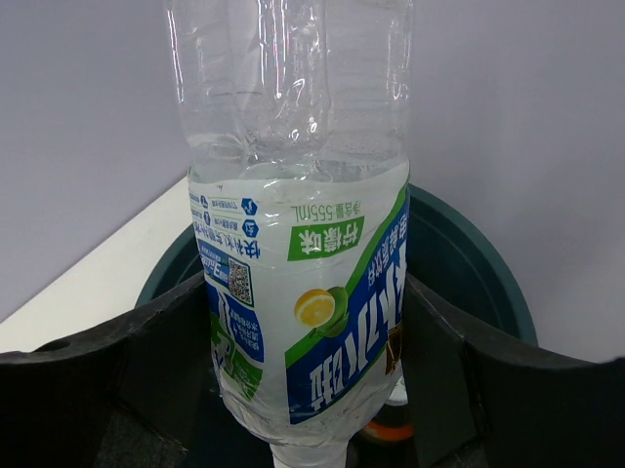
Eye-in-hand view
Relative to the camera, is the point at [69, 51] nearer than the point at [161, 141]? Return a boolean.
true
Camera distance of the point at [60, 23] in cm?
Approximately 34.9 centimetres.
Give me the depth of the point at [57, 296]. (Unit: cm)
That's 50.4 centimetres.
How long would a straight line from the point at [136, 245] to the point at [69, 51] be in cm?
I'd say 25.6 centimetres.
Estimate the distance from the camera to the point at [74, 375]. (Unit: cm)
Depth: 5.6 centimetres.
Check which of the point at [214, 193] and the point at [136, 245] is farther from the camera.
The point at [136, 245] is further.
